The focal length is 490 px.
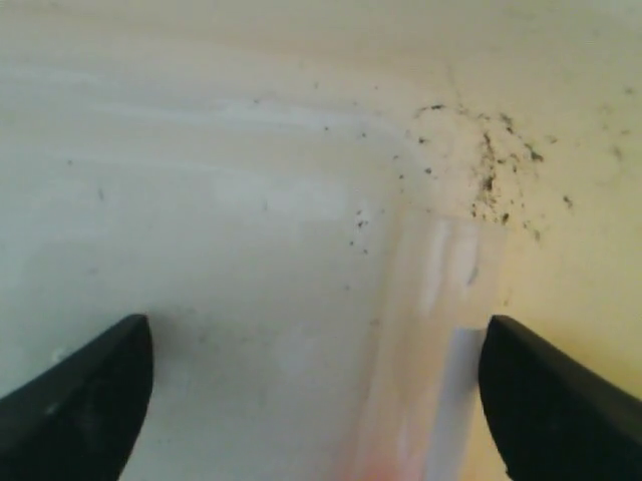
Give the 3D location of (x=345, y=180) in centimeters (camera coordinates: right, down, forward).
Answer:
(0.7, -0.9, 12.5)

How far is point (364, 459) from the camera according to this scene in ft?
0.433

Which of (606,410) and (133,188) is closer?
(606,410)

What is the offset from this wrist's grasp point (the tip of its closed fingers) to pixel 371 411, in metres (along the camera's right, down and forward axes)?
(0.014, 0.020, 0.012)

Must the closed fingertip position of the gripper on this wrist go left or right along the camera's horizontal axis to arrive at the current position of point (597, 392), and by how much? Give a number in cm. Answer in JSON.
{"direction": "right", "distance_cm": 4.8}

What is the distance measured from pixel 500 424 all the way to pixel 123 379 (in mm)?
81

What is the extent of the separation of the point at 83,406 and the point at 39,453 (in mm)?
14

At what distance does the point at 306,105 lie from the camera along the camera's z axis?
4.78 inches

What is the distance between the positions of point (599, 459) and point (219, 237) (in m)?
0.085

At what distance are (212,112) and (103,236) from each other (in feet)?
0.124

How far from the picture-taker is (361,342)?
5.09 inches

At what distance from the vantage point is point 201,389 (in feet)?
0.398

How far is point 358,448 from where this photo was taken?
5.19 inches

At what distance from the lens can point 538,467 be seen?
0.307 ft

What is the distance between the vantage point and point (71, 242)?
0.368 feet

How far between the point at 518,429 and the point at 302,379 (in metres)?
0.051

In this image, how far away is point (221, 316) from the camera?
12.0 cm

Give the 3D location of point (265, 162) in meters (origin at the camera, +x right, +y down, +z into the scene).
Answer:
(-0.013, -0.013, 0.120)

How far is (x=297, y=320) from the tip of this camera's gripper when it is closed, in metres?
0.009

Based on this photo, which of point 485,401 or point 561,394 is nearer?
point 561,394

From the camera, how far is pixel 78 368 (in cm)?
8.9

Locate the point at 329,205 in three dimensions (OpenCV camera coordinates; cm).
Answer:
(0.2, -0.3, 12.4)

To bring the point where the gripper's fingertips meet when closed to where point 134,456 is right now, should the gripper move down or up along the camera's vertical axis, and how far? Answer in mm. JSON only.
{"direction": "down", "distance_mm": 26}

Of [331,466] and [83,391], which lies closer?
[83,391]
